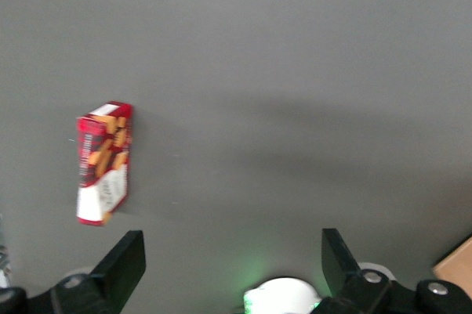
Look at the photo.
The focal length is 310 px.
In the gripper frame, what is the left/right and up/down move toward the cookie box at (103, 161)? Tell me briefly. Go 24.5 cm to the left and 5.3 cm down.
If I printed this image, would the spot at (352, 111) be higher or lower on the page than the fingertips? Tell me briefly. The spot at (352, 111) is higher in the image.
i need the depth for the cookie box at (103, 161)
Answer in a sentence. The z-distance from the camera to the cookie box at (103, 161) is 52.2 cm.
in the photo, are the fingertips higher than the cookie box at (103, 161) No.
